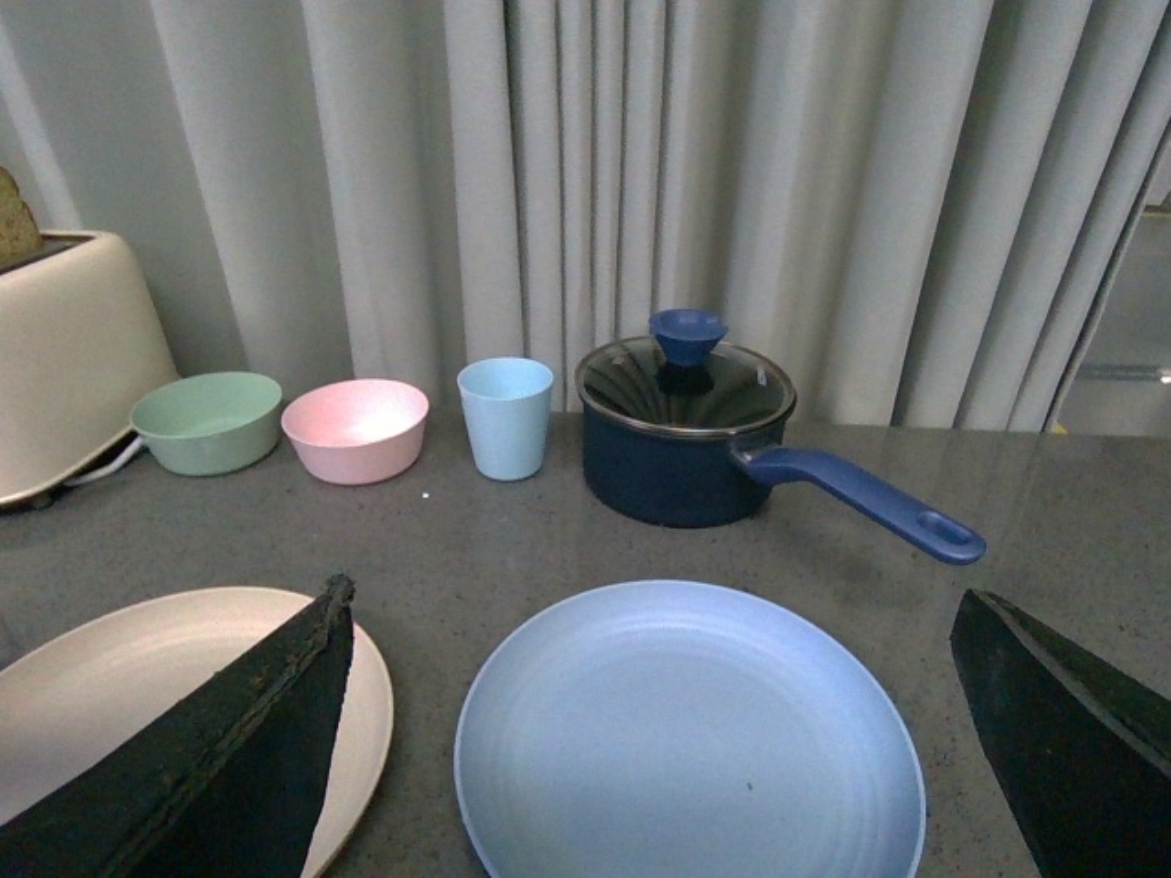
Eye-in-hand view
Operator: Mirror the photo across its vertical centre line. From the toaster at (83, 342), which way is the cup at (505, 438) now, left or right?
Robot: left
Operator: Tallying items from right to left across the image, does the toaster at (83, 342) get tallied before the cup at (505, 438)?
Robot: no
